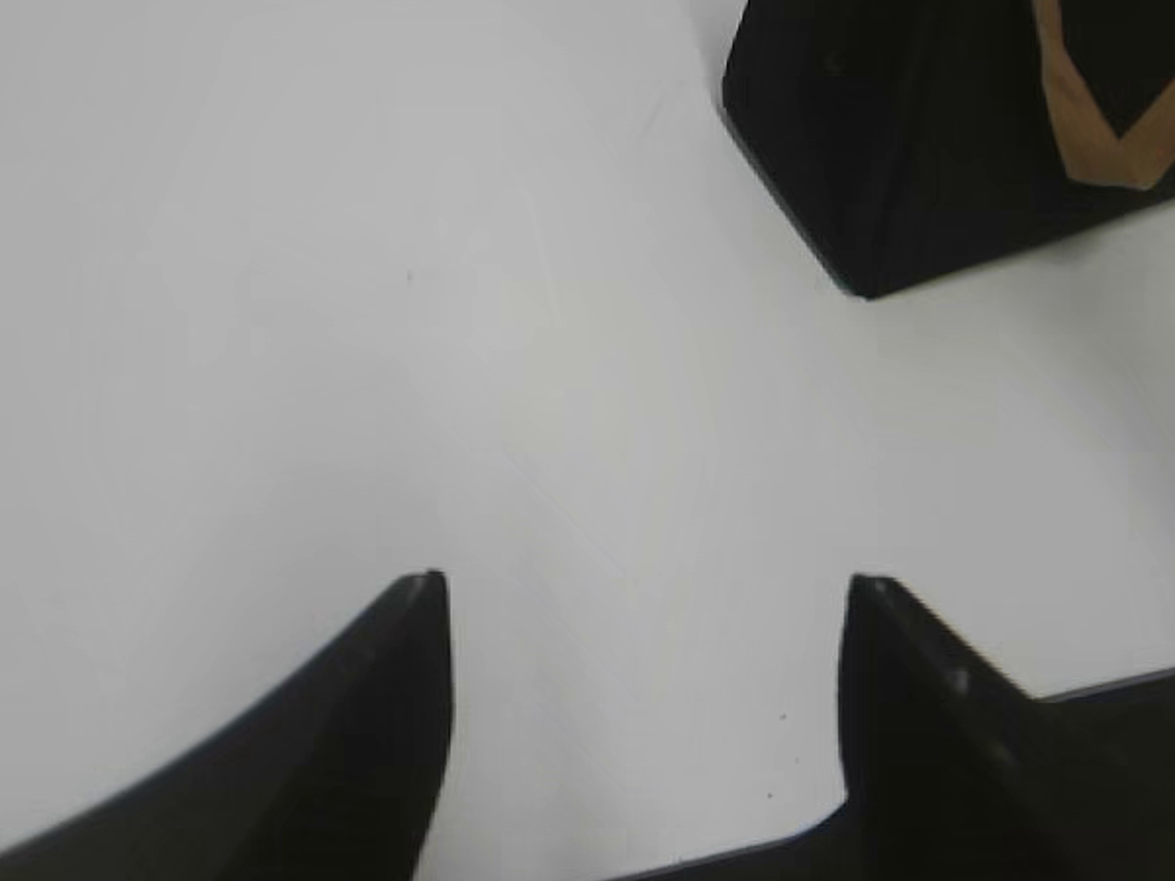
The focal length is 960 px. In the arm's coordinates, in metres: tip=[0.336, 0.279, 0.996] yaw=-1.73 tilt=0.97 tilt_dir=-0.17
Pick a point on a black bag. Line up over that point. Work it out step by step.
Black bag: pixel (907, 122)
Spot straight below the gripper: below the image
Gap right in the image ≈ 0.109 m
Gap up in the image ≈ 0.264 m
Image right, in the arm's axes = (cos(yaw), sin(yaw)) = (cos(-1.73), sin(-1.73)) = (-0.159, -0.987)
Image up, in the arm's axes = (-sin(yaw), cos(yaw)) = (0.987, -0.159)
Move = gap right * image right + gap up * image up = 0.109 * (-0.159, -0.987) + 0.264 * (0.987, -0.159) = (0.243, -0.150) m
Target = tip + move = (0.336, 0.279) + (0.243, -0.150) = (0.579, 0.129) m
Distance to move = sqrt(0.243^2 + (-0.150)^2) = 0.286 m
Lined up before the move (within 0.02 m)? 0.286 >= 0.02, so no
